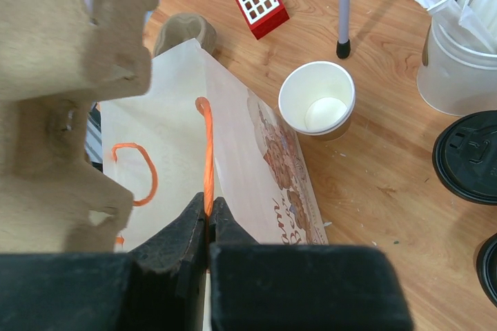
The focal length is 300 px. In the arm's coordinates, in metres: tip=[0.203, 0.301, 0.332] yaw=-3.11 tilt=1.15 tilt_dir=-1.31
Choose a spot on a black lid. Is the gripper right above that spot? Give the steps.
Black lid: at (475, 146)
Spot straight below the gripper: (318, 218)
Gap right in the image ≈ 0.162 m
Gap up in the image ≈ 0.061 m
Image right, in the arm's axes = (cos(yaw), sin(yaw)) = (cos(-3.11), sin(-3.11)) = (-1.000, -0.032)
Image up, in the arm's axes = (-sin(yaw), cos(yaw)) = (0.032, -1.000)
Move = gap right * image right + gap up * image up = 0.162 * (-1.000, -0.032) + 0.061 * (0.032, -1.000) = (-0.160, -0.066) m
Goal = tip + move = (0.203, 0.301) + (-0.160, -0.066) = (0.043, 0.235) m
Distance to move = sqrt((-0.160)^2 + (-0.066)^2) = 0.173 m
Lined up (within 0.02 m)? 0.173 >= 0.02, so no
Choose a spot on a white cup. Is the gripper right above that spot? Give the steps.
White cup: at (317, 89)
Spot straight below the gripper: (318, 218)
Gap right in the image ≈ 0.015 m
Gap up in the image ≈ 0.174 m
Image right, in the arm's axes = (cos(yaw), sin(yaw)) = (cos(-3.11), sin(-3.11)) = (-1.000, -0.032)
Image up, in the arm's axes = (-sin(yaw), cos(yaw)) = (0.032, -1.000)
Move = gap right * image right + gap up * image up = 0.015 * (-1.000, -0.032) + 0.174 * (0.032, -1.000) = (-0.009, -0.174) m
Goal = tip + move = (0.203, 0.301) + (-0.009, -0.174) = (0.194, 0.127) m
Distance to move = sqrt((-0.009)^2 + (-0.174)^2) = 0.174 m
Lined up (within 0.02 m)? 0.174 >= 0.02, so no
